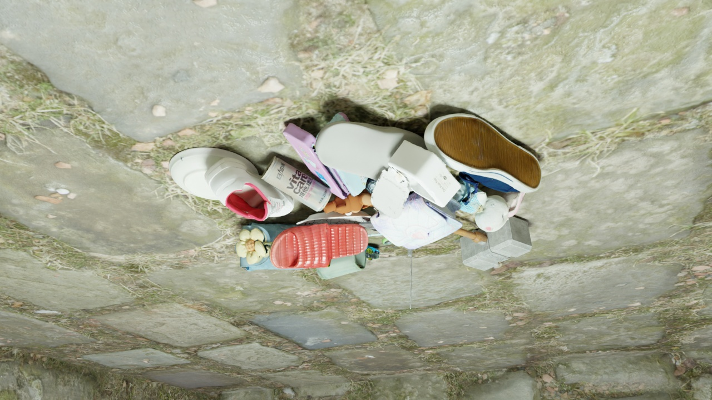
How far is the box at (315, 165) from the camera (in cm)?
98.1
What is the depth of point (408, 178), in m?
0.845
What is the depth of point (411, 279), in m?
1.327
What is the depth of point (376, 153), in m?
0.897
